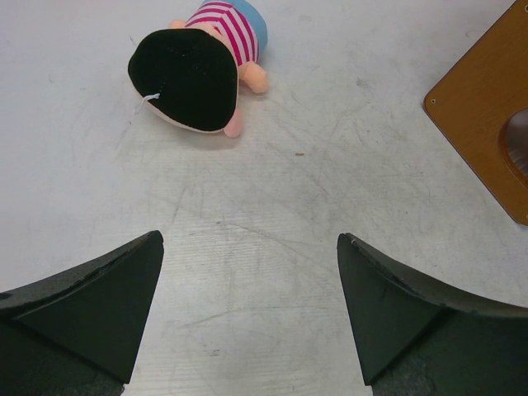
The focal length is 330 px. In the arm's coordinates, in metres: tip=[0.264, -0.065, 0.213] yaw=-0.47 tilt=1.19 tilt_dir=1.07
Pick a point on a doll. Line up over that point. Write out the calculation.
Doll: pixel (186, 68)
Where the gripper would land: (245, 274)
Error right in the picture: about -0.060 m
Error up in the picture: about 0.176 m
Picture right, in the arm's axes = (cos(yaw), sin(yaw)) = (cos(-0.47), sin(-0.47)) = (0.892, -0.453)
Picture up, in the arm's axes = (-sin(yaw), cos(yaw)) = (0.453, 0.892)
Move = error right * picture right + error up * picture up = -0.060 * (0.892, -0.453) + 0.176 * (0.453, 0.892) = (0.026, 0.184) m
Target = tip + move = (0.264, -0.065) + (0.026, 0.184) = (0.290, 0.119) m
Length of the move = sqrt(0.026^2 + 0.184^2) = 0.186 m
Lined up before the move (within 0.02 m)? 0.186 >= 0.02, so no
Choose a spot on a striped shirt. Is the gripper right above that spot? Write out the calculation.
Striped shirt: pixel (220, 14)
Where the gripper would land: (245, 274)
Error right in the picture: about -0.033 m
Error up in the picture: about 0.256 m
Picture right, in the arm's axes = (cos(yaw), sin(yaw)) = (cos(-0.47), sin(-0.47)) = (0.892, -0.453)
Picture up, in the arm's axes = (-sin(yaw), cos(yaw)) = (0.453, 0.892)
Move = error right * picture right + error up * picture up = -0.033 * (0.892, -0.453) + 0.256 * (0.453, 0.892) = (0.087, 0.243) m
Target = tip + move = (0.264, -0.065) + (0.087, 0.243) = (0.351, 0.178) m
Length of the move = sqrt(0.087^2 + 0.243^2) = 0.258 m
Lined up (within 0.02 m)? 0.258 >= 0.02, so no
